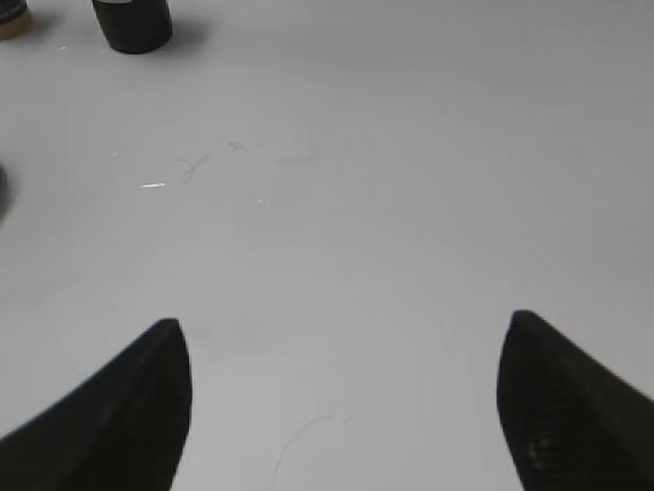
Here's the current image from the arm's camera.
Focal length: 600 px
depth to point 320,83 - 20 inches
the wine bottle at 126,7 depth - 19 inches
point 359,221 distance from viewpoint - 16 inches
Euclidean the wine bottle at 126,7–point 106,390 - 19 inches
foreground pick, point 609,53 vs point 635,419 - Point 635,419
